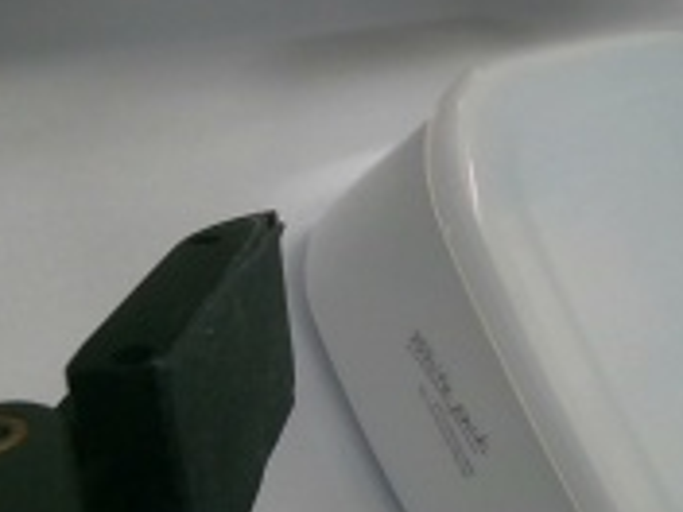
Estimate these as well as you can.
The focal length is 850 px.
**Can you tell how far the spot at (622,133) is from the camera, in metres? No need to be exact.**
0.17m or so.

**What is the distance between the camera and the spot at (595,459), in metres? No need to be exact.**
0.13m or so.

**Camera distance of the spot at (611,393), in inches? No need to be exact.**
The camera is 5in from the spot at (611,393).

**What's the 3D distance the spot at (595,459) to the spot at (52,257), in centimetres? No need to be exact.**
It comes to 11cm.

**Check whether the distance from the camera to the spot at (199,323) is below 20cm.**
Yes

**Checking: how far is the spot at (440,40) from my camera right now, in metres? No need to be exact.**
Depth: 0.25m.

